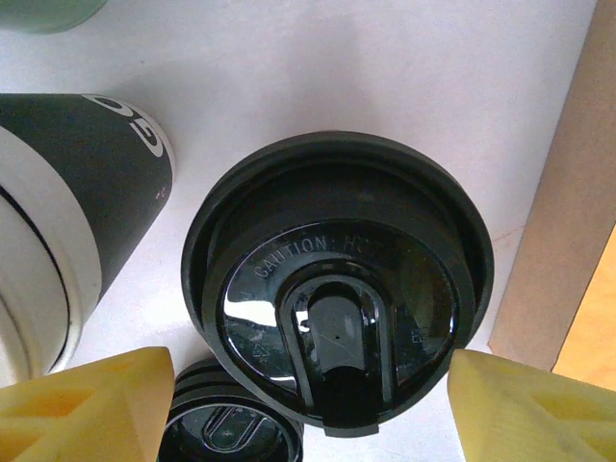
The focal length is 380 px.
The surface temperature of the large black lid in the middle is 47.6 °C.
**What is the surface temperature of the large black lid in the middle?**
The surface temperature of the lid is 47.6 °C.

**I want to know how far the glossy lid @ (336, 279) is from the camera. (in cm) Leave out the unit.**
8.9

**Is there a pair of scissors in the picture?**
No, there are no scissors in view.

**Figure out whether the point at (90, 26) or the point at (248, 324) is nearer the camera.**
point at (248, 324)

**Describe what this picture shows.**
A wrist or gripper camera looks down at black plastic cup lids on a pale surface, with black and white cups lying to the left and yellow gripper fingers at the bottom corners.

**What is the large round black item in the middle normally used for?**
It is normally used to cover a cup of hot drink.

